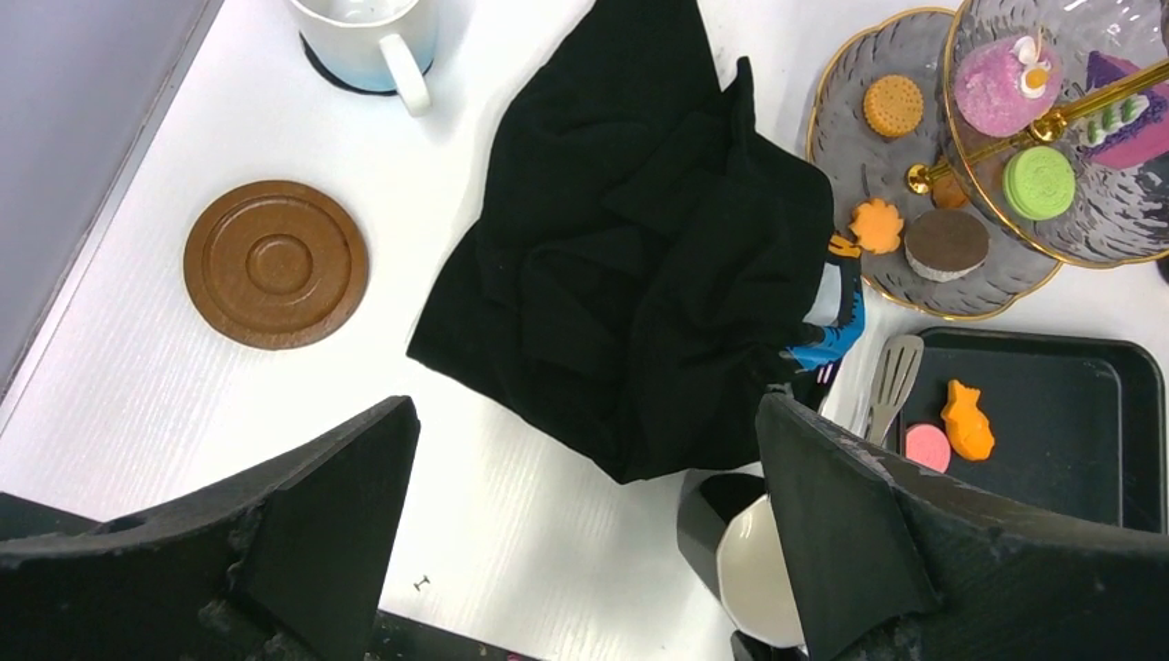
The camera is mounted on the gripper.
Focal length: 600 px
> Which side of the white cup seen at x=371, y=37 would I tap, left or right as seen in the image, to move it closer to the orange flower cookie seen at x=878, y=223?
Left
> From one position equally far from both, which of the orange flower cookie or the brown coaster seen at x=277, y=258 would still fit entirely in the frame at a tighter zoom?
The orange flower cookie
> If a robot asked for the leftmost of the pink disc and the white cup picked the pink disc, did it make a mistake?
Yes
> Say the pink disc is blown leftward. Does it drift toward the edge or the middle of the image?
The middle
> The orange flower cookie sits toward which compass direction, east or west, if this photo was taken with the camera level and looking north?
East
